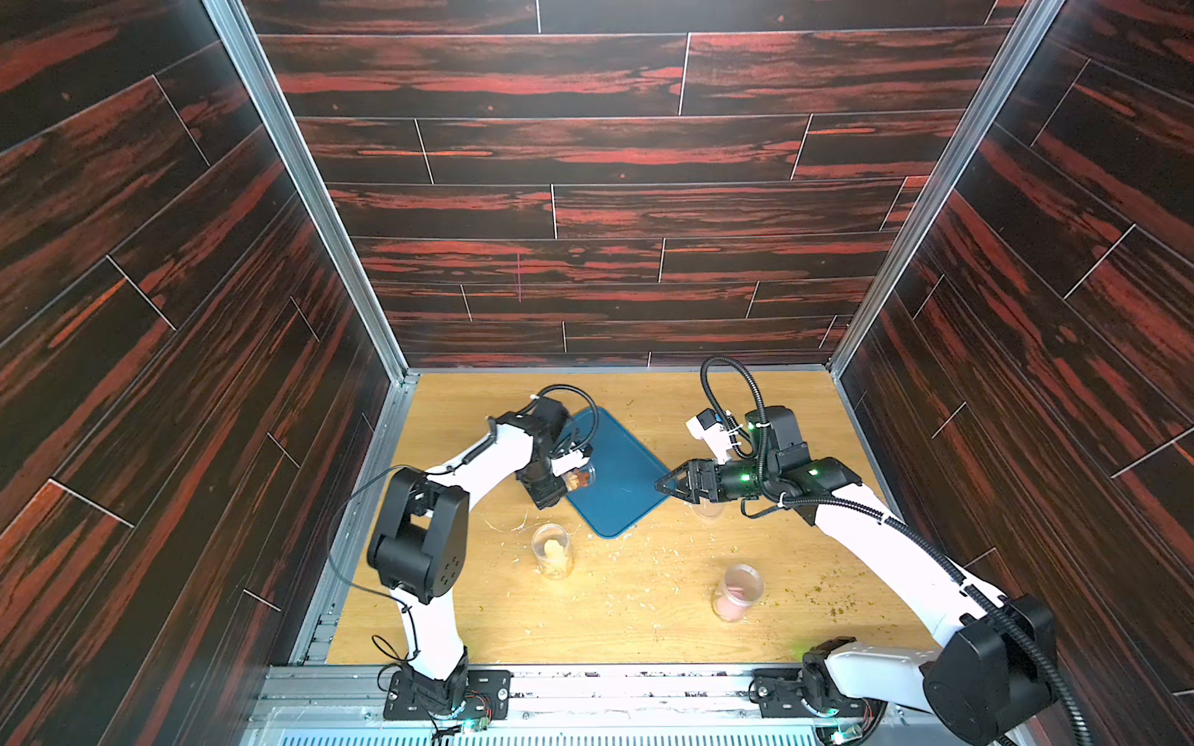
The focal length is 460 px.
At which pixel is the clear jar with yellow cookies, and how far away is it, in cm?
(551, 544), 86.2 cm
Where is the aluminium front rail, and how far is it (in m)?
(556, 704), 0.751 m
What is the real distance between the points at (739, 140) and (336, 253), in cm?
82.5
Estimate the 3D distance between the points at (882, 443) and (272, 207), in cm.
133.2
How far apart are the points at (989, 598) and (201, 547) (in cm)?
95.4
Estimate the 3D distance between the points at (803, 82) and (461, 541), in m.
0.871
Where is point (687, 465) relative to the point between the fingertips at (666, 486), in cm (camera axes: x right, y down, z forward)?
1.7, -4.5, -8.7
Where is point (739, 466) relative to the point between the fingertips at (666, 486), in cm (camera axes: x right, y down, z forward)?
9.5, -4.3, -8.3
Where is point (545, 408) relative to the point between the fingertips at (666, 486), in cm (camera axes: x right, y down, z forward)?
-20.6, -13.1, 1.7
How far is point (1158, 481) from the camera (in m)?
0.547
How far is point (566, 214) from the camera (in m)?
0.907
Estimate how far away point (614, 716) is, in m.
0.731
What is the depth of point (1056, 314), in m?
0.659
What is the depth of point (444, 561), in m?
0.495
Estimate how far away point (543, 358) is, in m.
1.226
